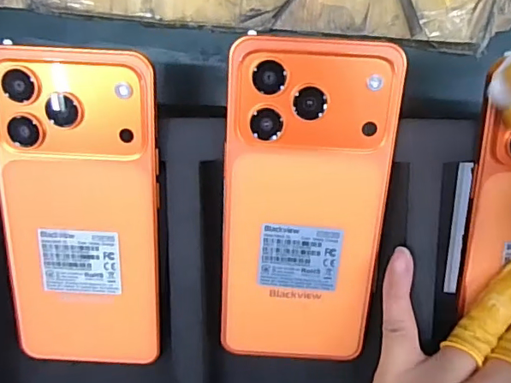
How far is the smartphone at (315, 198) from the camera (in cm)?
23.7
